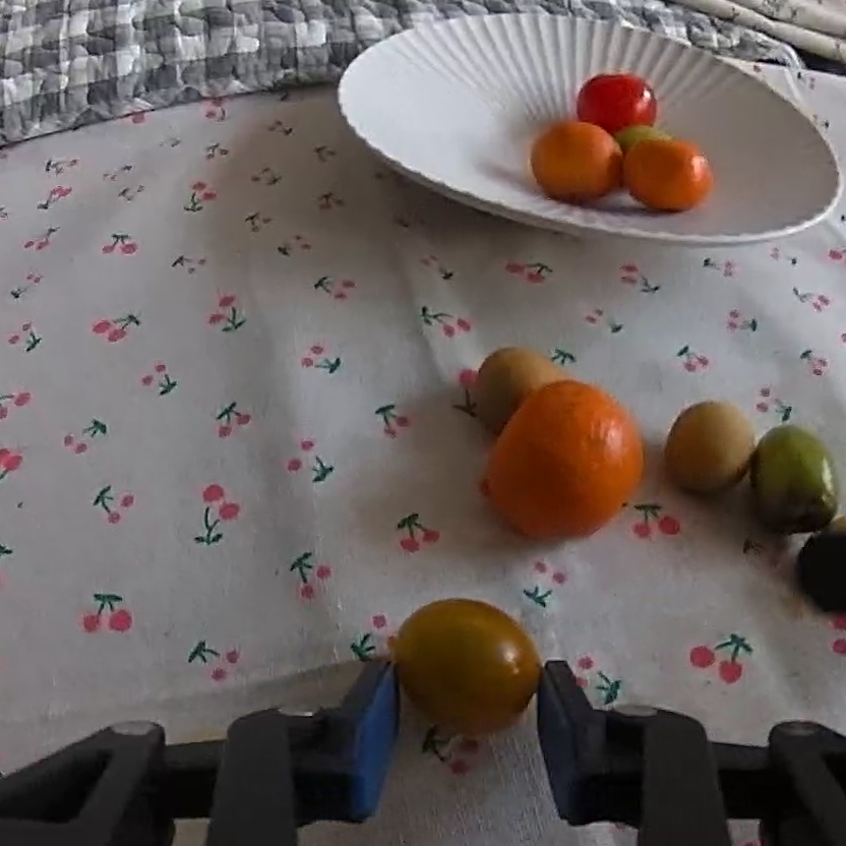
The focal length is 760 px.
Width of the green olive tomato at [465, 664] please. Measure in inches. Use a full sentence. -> A gripper closing on the green olive tomato at [465, 664] needs an opening of about 1 inch.
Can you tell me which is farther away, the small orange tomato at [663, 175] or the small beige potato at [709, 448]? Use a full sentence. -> Comparing how far the small orange tomato at [663, 175] and the small beige potato at [709, 448] are from the camera, the farther is the small orange tomato.
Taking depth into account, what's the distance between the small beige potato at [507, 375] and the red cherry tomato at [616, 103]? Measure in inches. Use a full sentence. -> The segment joining the small beige potato at [507, 375] and the red cherry tomato at [616, 103] has a length of 7 inches.
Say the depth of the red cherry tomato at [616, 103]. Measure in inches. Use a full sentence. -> Looking through the camera, the red cherry tomato at [616, 103] is about 12 inches away.
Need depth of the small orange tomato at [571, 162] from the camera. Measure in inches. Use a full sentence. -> In this image, the depth of the small orange tomato at [571, 162] is roughly 11 inches.
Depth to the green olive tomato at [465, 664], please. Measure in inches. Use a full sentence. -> The scene depth at the green olive tomato at [465, 664] is 6 inches.
